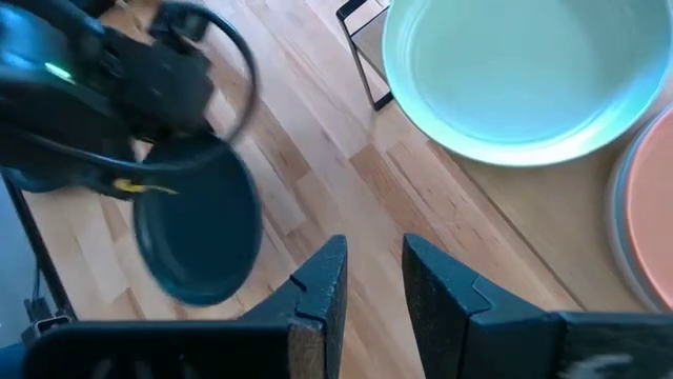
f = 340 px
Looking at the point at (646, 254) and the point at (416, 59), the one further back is the point at (416, 59).
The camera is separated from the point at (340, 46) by 47.7 cm.
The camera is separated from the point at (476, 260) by 39.9 cm.
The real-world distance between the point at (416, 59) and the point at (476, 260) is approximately 24.6 cm.
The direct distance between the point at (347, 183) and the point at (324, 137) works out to 7.2 cm.
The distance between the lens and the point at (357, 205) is 43.6 cm.
